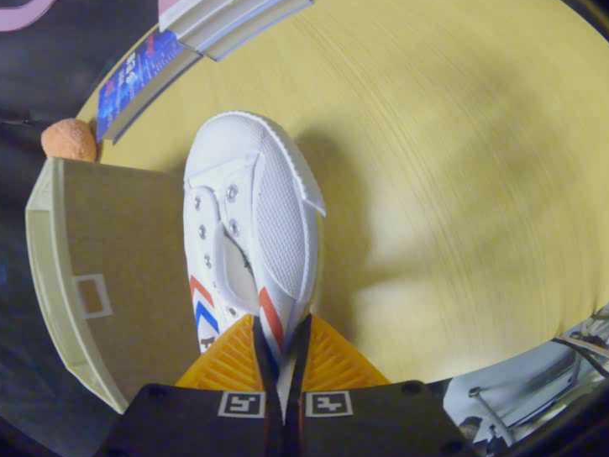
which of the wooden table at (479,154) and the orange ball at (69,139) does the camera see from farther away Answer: orange ball
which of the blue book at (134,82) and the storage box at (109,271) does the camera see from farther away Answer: blue book
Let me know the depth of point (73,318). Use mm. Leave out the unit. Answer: 145
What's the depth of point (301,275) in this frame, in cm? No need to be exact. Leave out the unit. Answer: 12
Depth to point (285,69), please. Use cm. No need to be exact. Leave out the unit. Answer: 26
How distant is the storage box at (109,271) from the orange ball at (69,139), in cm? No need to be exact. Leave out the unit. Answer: 44
